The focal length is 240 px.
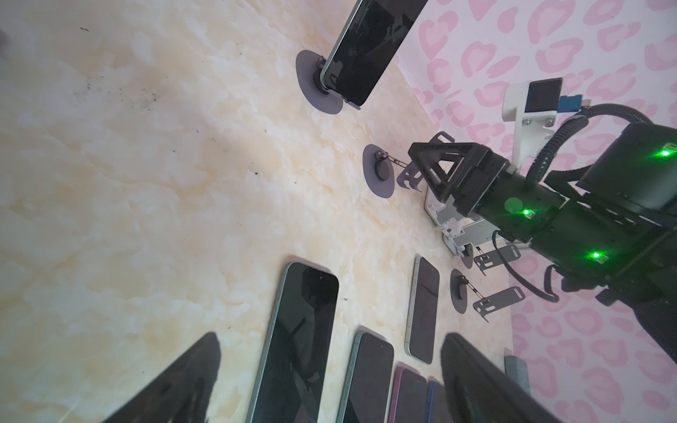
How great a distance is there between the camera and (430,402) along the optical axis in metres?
0.346

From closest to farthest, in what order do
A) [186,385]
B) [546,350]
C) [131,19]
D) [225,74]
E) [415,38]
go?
[186,385]
[131,19]
[225,74]
[415,38]
[546,350]

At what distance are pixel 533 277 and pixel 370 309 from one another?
2.541 feet

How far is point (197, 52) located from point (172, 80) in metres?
0.041

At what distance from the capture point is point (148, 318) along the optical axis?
162 mm

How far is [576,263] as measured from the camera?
0.215 meters

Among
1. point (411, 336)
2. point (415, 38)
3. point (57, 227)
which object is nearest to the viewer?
point (57, 227)

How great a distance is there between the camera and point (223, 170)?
0.216m

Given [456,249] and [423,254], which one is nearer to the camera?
[423,254]

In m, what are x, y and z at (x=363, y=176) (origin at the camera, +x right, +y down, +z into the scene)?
(0.049, -0.048, 0.356)

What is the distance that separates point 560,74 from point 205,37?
62.7 cm

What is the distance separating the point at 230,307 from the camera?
199 mm

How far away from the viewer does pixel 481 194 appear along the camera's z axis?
249mm

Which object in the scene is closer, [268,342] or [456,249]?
[268,342]

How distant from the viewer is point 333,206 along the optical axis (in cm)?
30.2

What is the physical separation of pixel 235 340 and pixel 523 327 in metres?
0.888

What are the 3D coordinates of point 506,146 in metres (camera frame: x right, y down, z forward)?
(0.454, -0.155, 0.608)

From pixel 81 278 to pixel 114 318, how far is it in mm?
30

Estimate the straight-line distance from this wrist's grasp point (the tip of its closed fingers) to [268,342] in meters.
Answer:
0.140

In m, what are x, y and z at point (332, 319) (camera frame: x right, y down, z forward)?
(0.002, 0.110, 0.256)

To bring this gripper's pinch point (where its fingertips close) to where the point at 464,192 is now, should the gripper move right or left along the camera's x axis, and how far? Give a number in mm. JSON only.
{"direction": "right", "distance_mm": 145}

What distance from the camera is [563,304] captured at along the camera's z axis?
690 millimetres

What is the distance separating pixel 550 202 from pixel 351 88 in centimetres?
23.6

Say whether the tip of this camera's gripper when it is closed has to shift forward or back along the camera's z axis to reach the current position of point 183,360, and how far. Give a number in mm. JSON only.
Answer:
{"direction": "back", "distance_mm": 19}

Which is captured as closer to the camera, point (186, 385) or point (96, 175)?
point (186, 385)

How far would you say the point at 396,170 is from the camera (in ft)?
1.398

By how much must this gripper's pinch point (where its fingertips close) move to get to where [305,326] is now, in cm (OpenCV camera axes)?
(-2.5, 5.7, 14.0)
